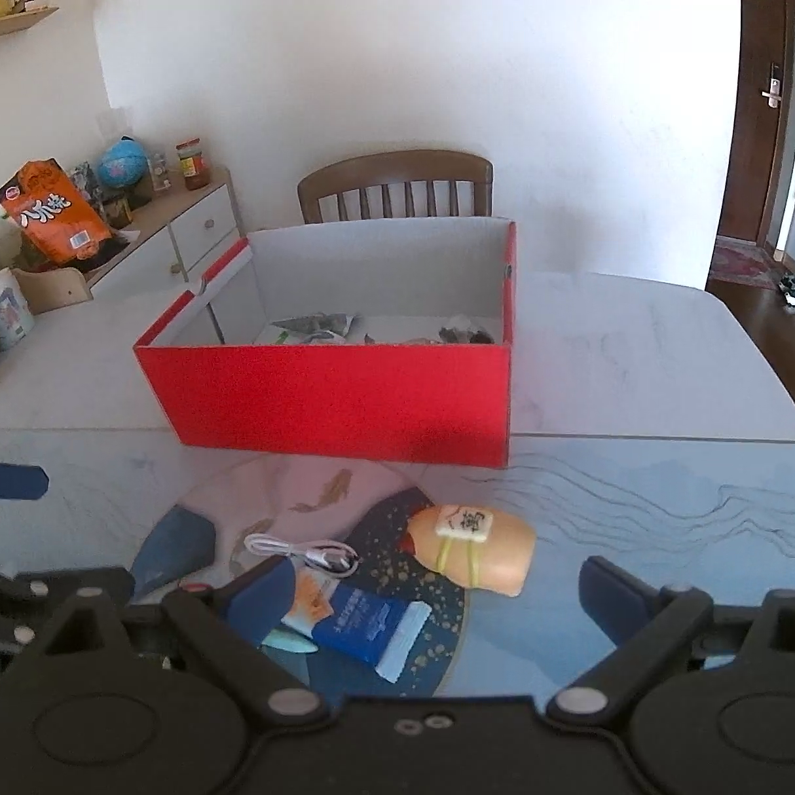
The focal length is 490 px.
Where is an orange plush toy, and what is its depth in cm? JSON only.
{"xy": [484, 547], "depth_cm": 25.7}
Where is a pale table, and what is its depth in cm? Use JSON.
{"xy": [647, 367], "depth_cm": 42.0}
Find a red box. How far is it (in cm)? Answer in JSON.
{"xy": [346, 400], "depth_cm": 31.6}
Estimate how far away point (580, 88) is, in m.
0.85
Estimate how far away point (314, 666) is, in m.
0.25
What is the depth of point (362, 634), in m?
0.25
